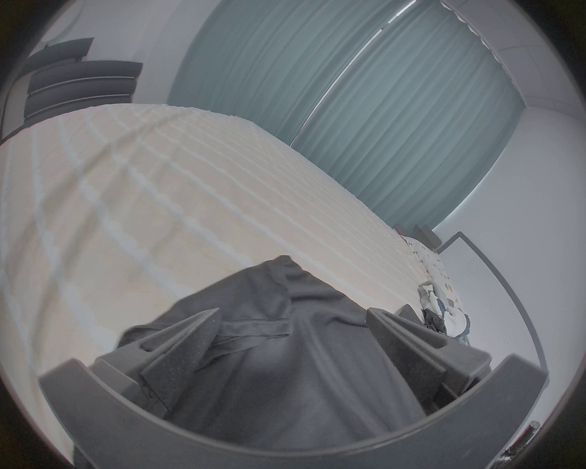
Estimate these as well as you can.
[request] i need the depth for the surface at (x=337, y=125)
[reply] 114.7 centimeters.
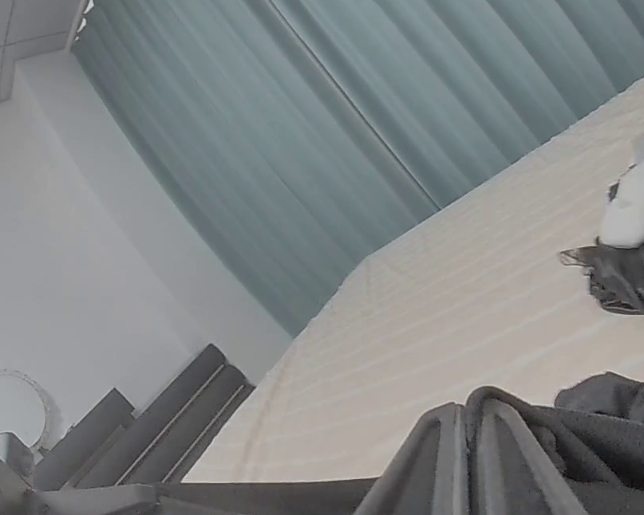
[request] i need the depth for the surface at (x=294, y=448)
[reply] 80.1 centimeters.
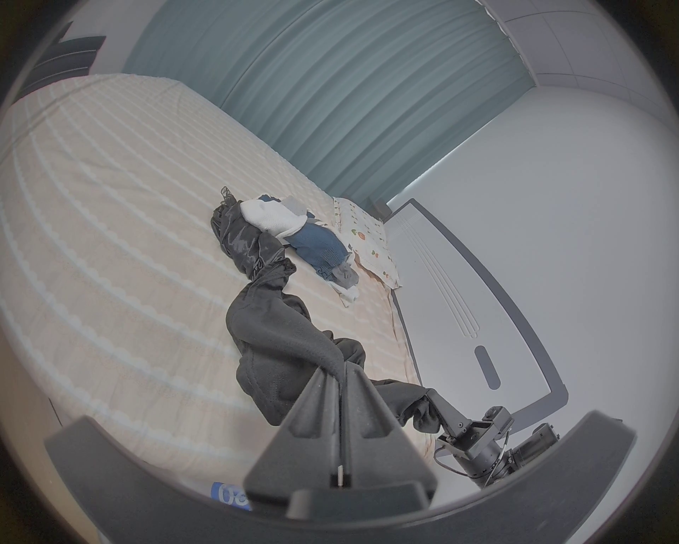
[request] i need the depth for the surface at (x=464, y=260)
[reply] 72.3 centimeters.
